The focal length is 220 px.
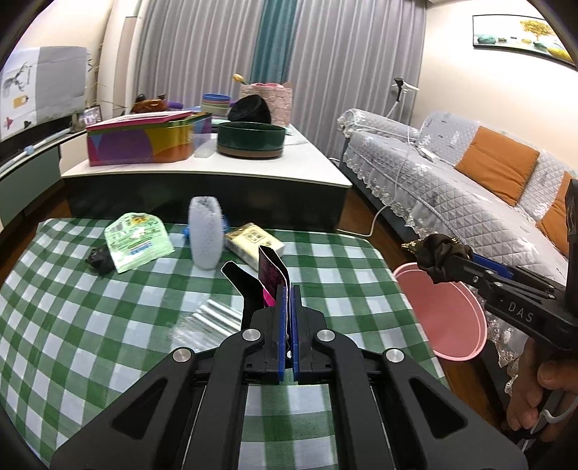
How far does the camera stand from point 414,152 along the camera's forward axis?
1.125m

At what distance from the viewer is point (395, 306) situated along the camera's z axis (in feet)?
0.915

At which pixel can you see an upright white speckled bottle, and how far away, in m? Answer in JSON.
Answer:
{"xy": [204, 234], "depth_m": 0.266}

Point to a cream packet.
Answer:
(253,242)

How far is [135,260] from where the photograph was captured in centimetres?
26.4

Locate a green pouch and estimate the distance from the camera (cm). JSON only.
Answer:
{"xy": [139, 240], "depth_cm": 27.7}

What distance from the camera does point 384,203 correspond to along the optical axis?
1.088 m

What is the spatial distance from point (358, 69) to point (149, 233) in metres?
2.355

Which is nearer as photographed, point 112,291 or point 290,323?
point 290,323

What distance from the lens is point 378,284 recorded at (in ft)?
1.029

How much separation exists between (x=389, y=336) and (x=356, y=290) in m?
0.083

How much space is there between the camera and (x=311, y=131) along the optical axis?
2.081 metres

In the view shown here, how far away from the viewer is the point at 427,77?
1.529m

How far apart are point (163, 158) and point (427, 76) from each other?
255.1 centimetres

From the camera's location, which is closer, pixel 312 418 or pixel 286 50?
pixel 312 418

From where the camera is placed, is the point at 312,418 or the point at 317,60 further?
the point at 317,60

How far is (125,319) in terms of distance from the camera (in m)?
0.193

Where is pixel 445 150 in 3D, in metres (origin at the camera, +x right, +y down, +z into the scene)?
(1.188, -0.646, 1.300)

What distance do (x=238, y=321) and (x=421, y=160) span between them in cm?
114.3

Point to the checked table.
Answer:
(89, 324)

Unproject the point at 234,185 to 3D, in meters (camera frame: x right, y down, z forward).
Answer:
(-0.086, -0.079, 0.339)
